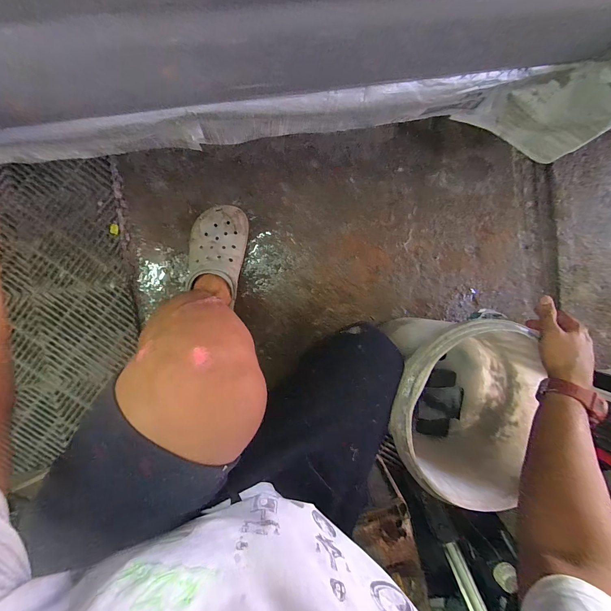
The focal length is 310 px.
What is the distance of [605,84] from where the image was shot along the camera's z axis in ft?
1.409

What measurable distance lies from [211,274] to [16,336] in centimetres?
46.2

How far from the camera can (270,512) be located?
1.003ft

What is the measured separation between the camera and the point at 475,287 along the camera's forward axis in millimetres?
756

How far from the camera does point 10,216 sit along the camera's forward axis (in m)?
0.649

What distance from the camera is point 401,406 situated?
0.463 metres

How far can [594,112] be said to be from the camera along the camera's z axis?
45.7cm

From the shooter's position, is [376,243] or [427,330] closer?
[427,330]

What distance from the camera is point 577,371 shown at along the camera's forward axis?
1.381ft

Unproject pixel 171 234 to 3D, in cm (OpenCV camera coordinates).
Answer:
(-30.6, -16.3, 70.8)

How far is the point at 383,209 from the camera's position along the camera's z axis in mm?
724

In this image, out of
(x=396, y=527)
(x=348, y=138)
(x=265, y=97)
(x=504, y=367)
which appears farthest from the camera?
(x=348, y=138)

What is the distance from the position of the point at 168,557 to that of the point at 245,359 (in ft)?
0.506

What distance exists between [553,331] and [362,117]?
0.442m

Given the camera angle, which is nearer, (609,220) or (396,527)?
(396,527)

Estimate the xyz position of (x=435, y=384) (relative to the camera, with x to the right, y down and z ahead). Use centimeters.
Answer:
(27.9, 16.8, 66.3)

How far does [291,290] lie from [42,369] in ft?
1.889

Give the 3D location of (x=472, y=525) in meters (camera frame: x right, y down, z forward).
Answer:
(0.351, 0.464, 0.651)

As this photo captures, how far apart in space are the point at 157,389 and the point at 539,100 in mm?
681

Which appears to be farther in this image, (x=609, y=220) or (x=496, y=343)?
(x=609, y=220)

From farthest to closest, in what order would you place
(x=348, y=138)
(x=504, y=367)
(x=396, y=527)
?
(x=348, y=138), (x=504, y=367), (x=396, y=527)

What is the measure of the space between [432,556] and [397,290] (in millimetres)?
581

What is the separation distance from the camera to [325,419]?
0.477m
